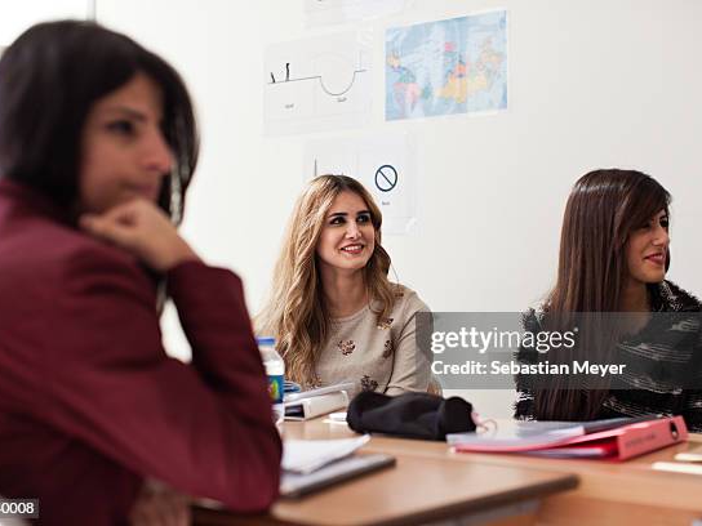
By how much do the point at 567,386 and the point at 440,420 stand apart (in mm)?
702

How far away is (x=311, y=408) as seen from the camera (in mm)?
2083

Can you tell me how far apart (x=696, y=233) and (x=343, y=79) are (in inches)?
59.8

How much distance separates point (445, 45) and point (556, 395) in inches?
62.9

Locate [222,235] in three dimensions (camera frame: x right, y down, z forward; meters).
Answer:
(-0.58, -0.12, 4.00)

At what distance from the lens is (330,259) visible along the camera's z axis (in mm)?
2970

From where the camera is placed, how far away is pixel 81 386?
88cm

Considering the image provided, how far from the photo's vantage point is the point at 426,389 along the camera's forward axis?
9.45 ft

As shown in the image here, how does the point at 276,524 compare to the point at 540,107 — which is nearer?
the point at 276,524

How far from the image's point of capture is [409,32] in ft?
11.4

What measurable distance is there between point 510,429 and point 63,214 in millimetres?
1048

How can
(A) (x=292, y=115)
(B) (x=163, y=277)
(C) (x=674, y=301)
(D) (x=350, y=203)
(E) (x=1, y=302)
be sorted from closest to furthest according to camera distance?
(E) (x=1, y=302) → (B) (x=163, y=277) → (C) (x=674, y=301) → (D) (x=350, y=203) → (A) (x=292, y=115)

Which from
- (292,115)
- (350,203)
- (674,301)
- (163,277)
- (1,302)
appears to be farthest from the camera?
(292,115)

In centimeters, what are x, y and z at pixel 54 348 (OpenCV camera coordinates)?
(-29, 9, 88)

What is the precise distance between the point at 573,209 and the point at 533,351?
43 cm

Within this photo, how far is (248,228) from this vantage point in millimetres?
3927

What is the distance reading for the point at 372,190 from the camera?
3575 millimetres

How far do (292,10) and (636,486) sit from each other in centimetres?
291

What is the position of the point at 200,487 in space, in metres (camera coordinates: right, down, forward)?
(-0.16, 0.23, 0.92)

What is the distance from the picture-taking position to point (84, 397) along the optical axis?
884 mm

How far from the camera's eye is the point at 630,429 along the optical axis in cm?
155

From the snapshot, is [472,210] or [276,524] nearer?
[276,524]

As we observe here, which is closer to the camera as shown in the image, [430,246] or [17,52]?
[17,52]
